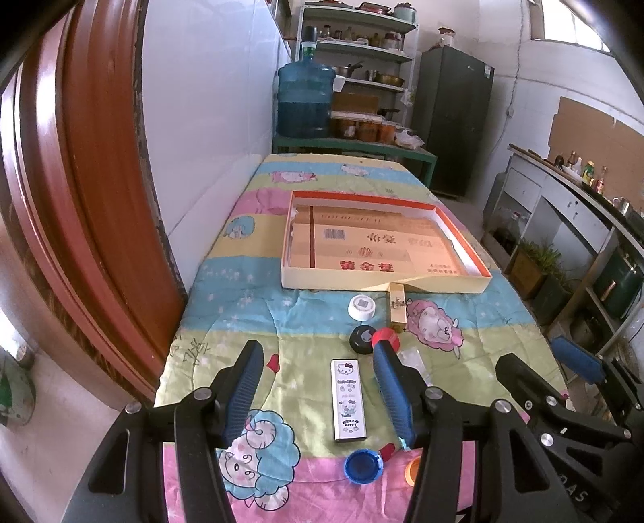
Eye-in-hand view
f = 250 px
How much extra depth does the black cap at (361,338) have over the blue cap at (363,465)? Tell me briefly. by 8.6 cm
How much extra depth does the gold box at (397,306) have over the white Hello Kitty box at (348,400)? Tell me briefly. by 7.5 cm
How much extra depth does the point at (458,107) have over the white cap at (362,307)? Tell me briefly. by 120.4 cm
How much extra depth does the point at (385,436) have over the point at (242,463)? Tell me briefly. by 2.6 cm
